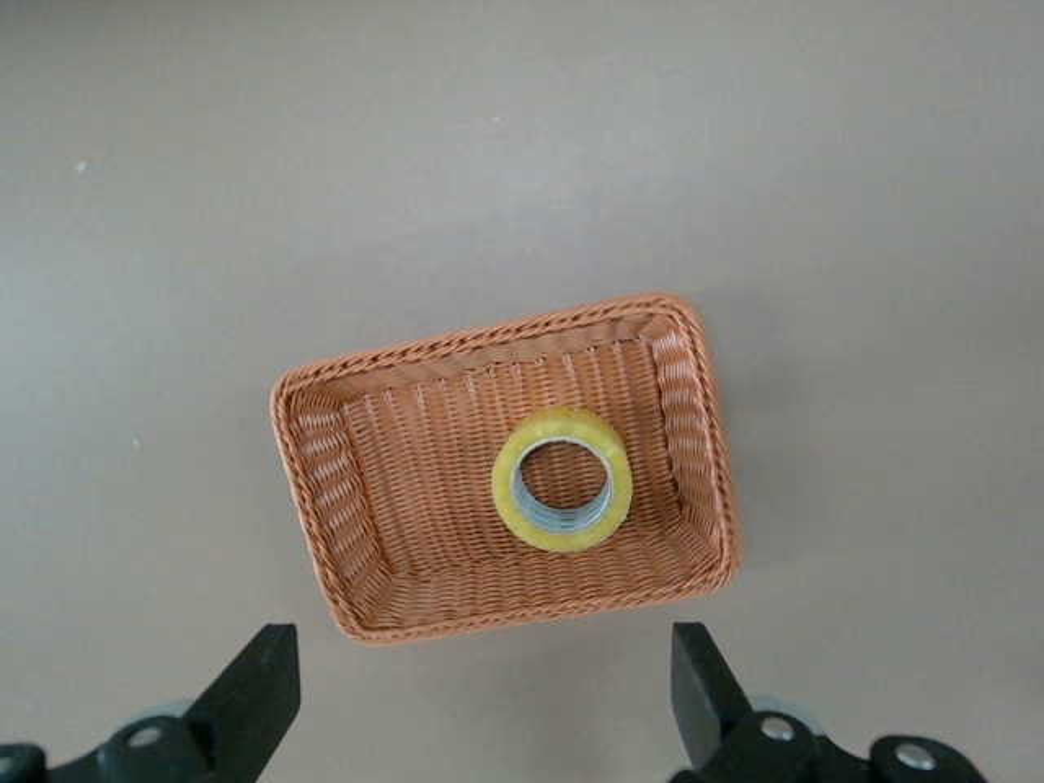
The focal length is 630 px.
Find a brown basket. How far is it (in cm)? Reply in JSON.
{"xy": [393, 433], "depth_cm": 55.8}
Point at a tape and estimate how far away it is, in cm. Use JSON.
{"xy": [542, 526], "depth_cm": 51.8}
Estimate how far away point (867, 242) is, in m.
0.501
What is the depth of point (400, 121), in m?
0.512
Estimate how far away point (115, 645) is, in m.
0.624
